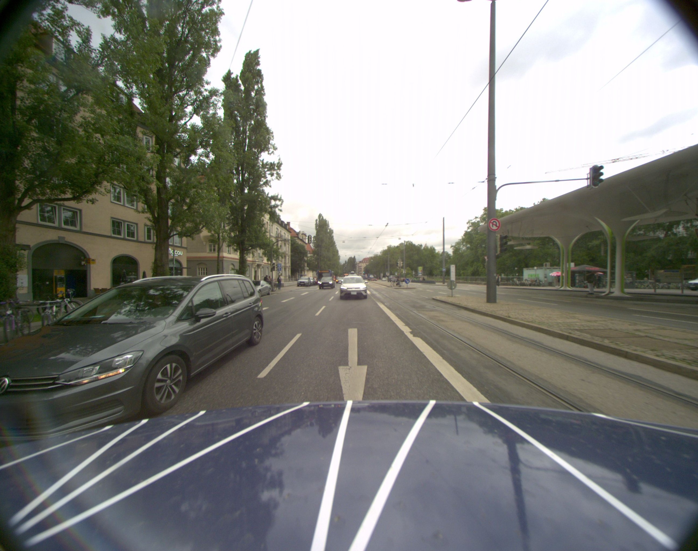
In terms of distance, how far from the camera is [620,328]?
21.1ft

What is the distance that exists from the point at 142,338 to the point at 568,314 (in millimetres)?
12716

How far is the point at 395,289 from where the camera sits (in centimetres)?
2663

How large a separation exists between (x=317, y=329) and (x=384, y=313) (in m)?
3.65

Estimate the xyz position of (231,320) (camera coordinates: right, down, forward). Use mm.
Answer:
(-2227, 797, 4604)

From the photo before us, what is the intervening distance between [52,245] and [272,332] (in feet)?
67.5

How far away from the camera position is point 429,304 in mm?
13057

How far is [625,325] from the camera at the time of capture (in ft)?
21.9

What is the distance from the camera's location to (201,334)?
364 cm

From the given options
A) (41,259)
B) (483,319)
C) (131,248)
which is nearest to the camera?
(483,319)

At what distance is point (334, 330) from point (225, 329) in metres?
3.72

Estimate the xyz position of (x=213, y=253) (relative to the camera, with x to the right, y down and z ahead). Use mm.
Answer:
(-21788, -3984, 39033)

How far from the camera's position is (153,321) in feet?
14.0

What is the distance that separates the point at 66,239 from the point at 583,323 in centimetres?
2930

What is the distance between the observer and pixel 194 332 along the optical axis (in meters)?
3.48

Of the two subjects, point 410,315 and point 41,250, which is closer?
point 410,315

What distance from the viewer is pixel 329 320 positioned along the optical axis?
9350 mm

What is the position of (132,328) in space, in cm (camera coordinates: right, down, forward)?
(-293, 68, 330)

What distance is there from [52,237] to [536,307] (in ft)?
97.7

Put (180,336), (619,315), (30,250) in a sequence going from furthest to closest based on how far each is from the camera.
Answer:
(30,250) > (619,315) > (180,336)

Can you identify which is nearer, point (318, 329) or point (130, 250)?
point (318, 329)

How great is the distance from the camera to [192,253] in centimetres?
3908

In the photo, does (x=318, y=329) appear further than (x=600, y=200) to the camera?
No
